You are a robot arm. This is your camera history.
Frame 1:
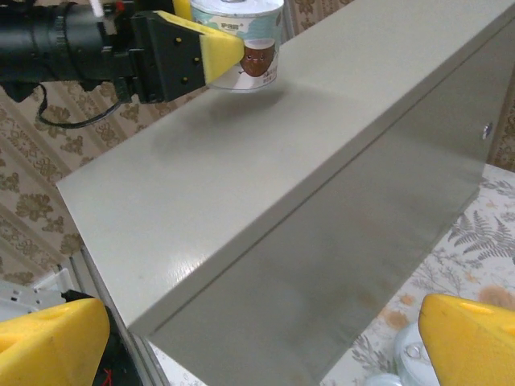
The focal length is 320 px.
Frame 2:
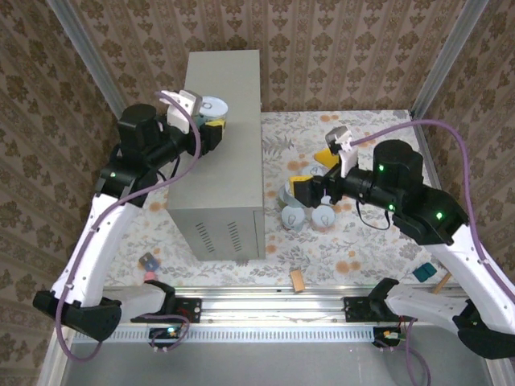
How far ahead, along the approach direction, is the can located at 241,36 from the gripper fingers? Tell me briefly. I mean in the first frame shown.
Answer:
It's 19.4 centimeters.
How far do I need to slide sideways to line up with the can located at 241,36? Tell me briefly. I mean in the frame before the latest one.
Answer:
Should be 1.3 centimeters left.
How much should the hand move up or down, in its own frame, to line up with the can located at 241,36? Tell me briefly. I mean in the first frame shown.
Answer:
Go 7.9 centimeters up.
